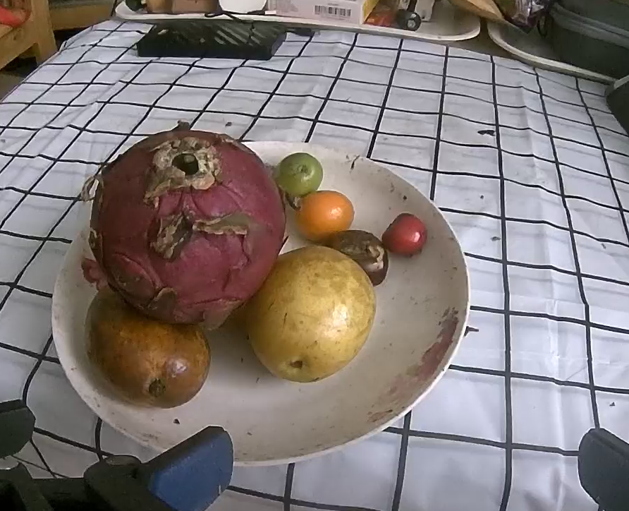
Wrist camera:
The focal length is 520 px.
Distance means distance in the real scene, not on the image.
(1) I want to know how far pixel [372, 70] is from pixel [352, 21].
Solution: around 100 millimetres
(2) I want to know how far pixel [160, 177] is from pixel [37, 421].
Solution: around 145 millimetres
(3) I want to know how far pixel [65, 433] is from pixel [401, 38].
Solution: around 467 millimetres
